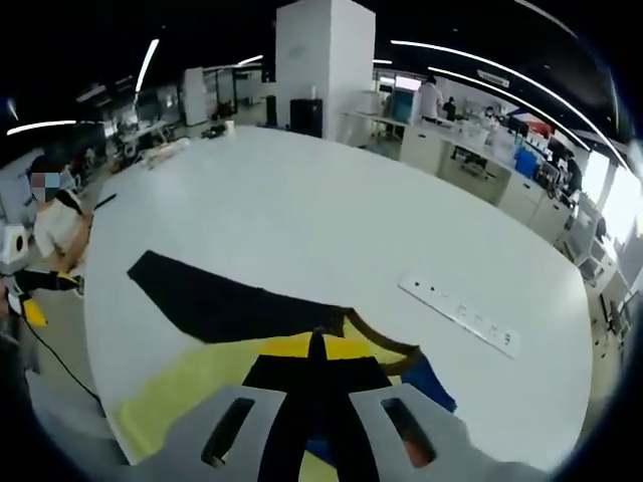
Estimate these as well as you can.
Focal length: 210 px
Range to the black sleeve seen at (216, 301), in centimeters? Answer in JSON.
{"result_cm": 31.7}

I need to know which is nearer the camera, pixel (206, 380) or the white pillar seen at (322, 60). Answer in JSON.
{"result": "pixel (206, 380)"}

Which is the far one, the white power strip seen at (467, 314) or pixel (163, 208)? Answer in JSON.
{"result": "pixel (163, 208)"}

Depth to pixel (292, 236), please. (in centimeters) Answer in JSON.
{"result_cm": 44.8}

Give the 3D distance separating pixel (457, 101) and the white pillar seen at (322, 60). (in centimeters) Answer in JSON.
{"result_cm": 594.2}

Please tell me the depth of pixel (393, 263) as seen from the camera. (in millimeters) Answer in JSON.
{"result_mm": 394}

